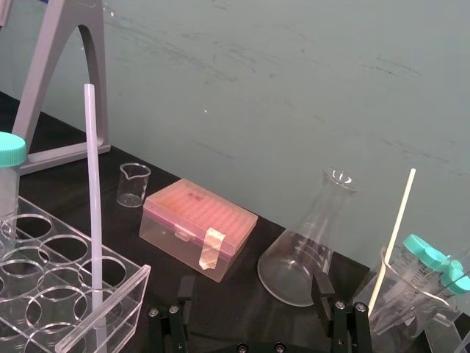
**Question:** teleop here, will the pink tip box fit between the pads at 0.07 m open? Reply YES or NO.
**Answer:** NO

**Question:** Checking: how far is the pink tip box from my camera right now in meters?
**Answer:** 0.312 m

